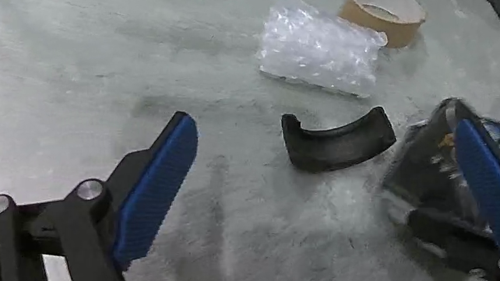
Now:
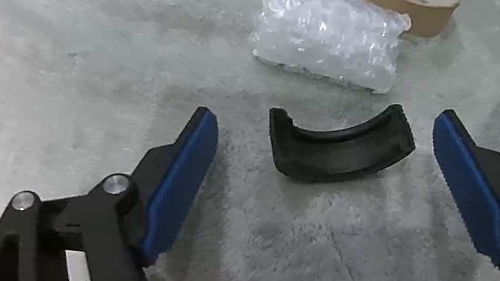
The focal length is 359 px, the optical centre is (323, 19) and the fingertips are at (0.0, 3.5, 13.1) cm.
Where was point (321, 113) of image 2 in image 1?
[318, 116]
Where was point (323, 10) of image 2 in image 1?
[318, 32]
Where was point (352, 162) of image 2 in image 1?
[347, 154]
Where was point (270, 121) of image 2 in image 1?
[283, 124]
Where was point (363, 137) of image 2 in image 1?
[353, 133]
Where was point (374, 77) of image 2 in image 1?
[359, 85]
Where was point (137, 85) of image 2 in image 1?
[163, 100]
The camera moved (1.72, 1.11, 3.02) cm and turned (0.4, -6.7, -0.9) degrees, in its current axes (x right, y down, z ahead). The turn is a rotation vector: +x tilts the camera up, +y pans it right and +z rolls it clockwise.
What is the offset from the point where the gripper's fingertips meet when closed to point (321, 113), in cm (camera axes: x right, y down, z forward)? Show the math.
In image 1: (318, 116)
Lens distortion: small
With the camera's turn undone = (318, 116) rotated by (-0.4, 6.7, 0.9) degrees = (359, 119)
Disparity in x = 359 − 321 = 38 px
Pixels from centre = 359 − 323 = 36 px
Depth = (focal length × move right − pixels from centre × move ahead) ÷ disparity = (359 × 1.72 − 36 × 3.02) ÷ 38 = (617.48 − 108.72) ÷ 38 = 508.76 ÷ 38 = 13.4 cm
Right of the camera = (x − centre x) × depth ÷ focal length = (321 − 323) × 13.4 ÷ 359 = -0.1 cm
Down from the camera = (y − centre y) × depth ÷ focal length = (113 − 19) × 13.4 ÷ 359 = 3.5 cm
From the fingertips = (right, down, depth) − fingertips = (-0.1, 3.5, 13.4) − (0.0, 3.5, 13.1) = (-0.1, 0.0, 0.3) cm
Is that point where the fingertips would close? yes
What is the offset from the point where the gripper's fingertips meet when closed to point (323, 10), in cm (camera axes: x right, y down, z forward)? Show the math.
In image 1: (318, 32)
Lens distortion: small
With the camera's turn undone = (318, 32) rotated by (-0.4, 6.7, 0.9) degrees = (360, 35)
Disparity in x = 360 − 323 = 37 px
Pixels from centre = 360 − 323 = 37 px
Depth = (focal length × move right − pixels from centre × move ahead) ÷ disparity = (359 × 1.72 − 37 × 3.02) ÷ 37 = (617.48 − 111.74) ÷ 37 = 505.74 ÷ 37 = 13.7 cm
Right of the camera = (x − centre x) × depth ÷ focal length = (323 − 323) × 13.7 ÷ 359 = 0.0 cm
Down from the camera = (y − centre y) × depth ÷ focal length = (10 − 19) × 13.7 ÷ 359 = -0.3 cm
From the fingertips = (right, down, depth) − fingertips = (0.0, -0.3, 13.7) − (0.0, 3.5, 13.1) = (0.0, -3.8, 0.6) cm
Is that point where the fingertips would close? no
